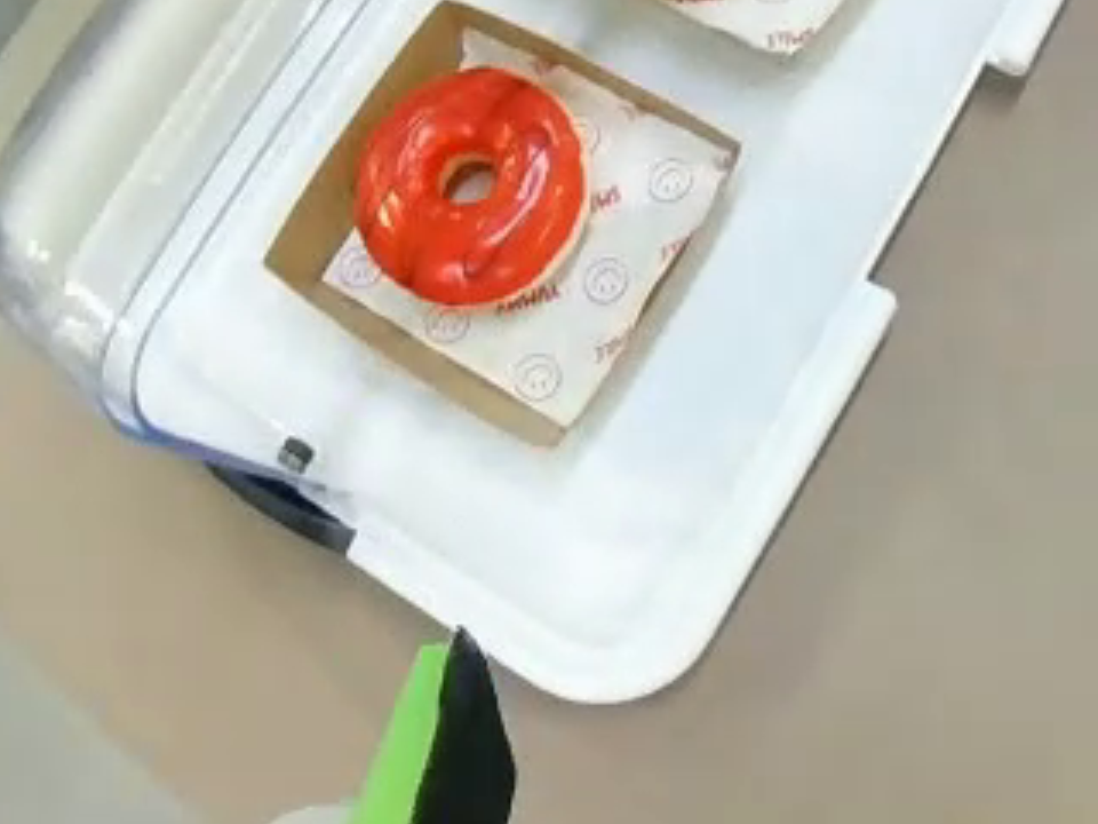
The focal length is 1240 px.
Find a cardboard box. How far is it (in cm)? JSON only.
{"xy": [317, 228], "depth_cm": 46.7}
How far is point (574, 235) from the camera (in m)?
0.46
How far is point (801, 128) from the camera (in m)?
0.48
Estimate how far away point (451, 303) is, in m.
0.45
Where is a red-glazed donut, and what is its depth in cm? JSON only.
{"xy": [492, 252], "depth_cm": 44.5}
